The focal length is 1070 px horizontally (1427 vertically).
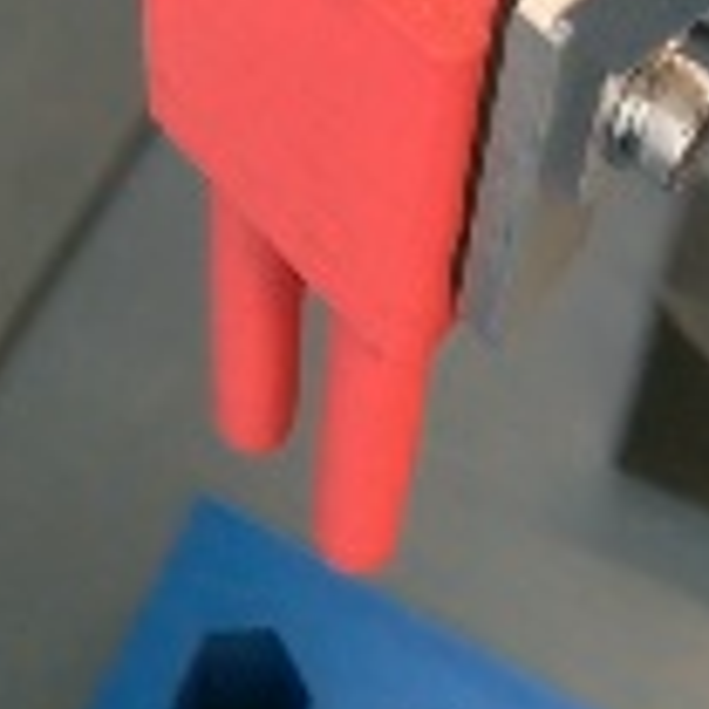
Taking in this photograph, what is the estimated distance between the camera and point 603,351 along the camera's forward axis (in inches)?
18.60

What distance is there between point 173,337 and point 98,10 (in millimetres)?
134

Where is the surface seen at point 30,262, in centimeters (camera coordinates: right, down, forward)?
(-14.4, -3.1, 46.7)

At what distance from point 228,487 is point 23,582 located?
0.084 metres

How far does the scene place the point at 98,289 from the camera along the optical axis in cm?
47.8

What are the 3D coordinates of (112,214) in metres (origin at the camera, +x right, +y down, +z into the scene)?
(-0.115, -0.050, 0.501)

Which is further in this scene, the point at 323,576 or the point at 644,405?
the point at 644,405

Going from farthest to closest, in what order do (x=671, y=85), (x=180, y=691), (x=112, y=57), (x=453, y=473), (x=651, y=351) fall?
(x=112, y=57), (x=453, y=473), (x=651, y=351), (x=180, y=691), (x=671, y=85)

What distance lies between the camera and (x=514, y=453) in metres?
0.444

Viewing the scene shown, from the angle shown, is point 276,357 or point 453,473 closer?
point 276,357

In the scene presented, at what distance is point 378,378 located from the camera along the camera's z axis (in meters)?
0.169

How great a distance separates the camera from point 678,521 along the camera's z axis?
43.1 centimetres

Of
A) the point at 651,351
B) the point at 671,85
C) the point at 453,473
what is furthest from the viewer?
the point at 453,473

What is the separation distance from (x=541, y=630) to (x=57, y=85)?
0.921 ft

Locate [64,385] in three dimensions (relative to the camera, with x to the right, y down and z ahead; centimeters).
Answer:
(-12.4, 1.0, 45.0)

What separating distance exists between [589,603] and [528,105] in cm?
31.9

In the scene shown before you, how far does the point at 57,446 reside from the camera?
1.428 feet

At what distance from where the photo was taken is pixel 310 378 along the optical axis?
18.09 inches

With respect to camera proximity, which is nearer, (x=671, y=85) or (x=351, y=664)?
(x=671, y=85)

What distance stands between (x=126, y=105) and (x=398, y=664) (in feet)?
0.889

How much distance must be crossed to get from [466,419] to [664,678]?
4.28 inches

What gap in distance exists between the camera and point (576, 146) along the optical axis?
11.8 cm

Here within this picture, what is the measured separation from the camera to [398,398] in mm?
173
